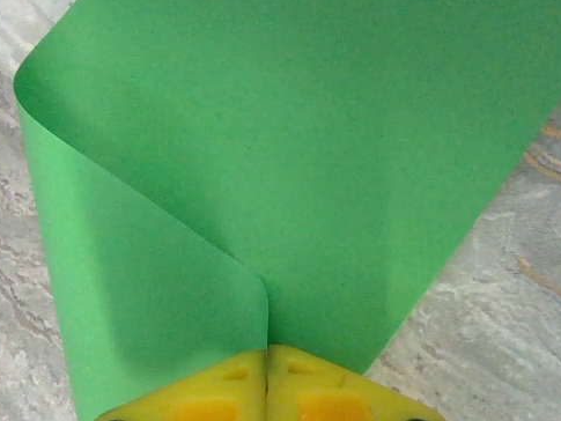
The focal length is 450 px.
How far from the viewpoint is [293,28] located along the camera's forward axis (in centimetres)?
9.2

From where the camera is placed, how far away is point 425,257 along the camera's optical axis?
3.43 inches

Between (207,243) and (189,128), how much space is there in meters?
0.025

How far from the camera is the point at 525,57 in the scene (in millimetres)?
82

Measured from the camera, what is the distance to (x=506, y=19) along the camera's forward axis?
8.3cm

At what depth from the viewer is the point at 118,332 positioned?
0.099m

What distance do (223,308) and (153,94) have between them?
0.049m

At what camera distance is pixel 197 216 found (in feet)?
0.318

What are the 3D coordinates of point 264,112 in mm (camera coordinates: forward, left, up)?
(93, 3, 20)

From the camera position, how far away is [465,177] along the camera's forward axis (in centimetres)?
8.5

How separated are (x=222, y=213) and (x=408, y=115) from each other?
4.2 cm

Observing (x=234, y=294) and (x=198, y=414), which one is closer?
(x=198, y=414)

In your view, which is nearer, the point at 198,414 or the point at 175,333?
the point at 198,414

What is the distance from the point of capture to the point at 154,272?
97 millimetres

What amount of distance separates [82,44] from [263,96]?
0.046 metres

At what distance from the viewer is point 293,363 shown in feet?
0.273

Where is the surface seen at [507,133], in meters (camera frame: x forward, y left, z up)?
(0.084, -0.041, 0.014)

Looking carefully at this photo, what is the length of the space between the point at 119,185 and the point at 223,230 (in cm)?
2.5

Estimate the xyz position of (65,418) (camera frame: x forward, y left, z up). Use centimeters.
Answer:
(11.1, 5.4, -5.2)

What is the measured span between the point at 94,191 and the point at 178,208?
0.020 metres
